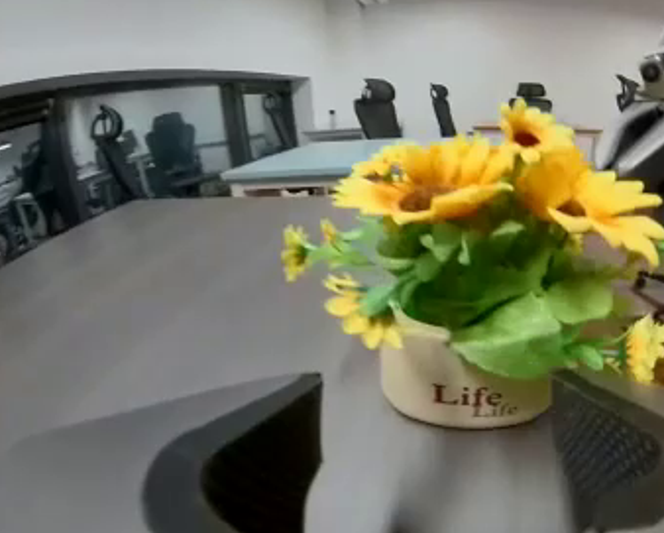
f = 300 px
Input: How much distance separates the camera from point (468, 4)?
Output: 2497 millimeters
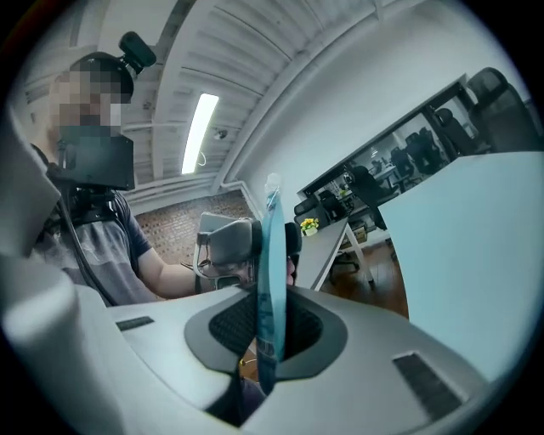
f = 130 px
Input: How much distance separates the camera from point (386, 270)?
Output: 1028 millimeters
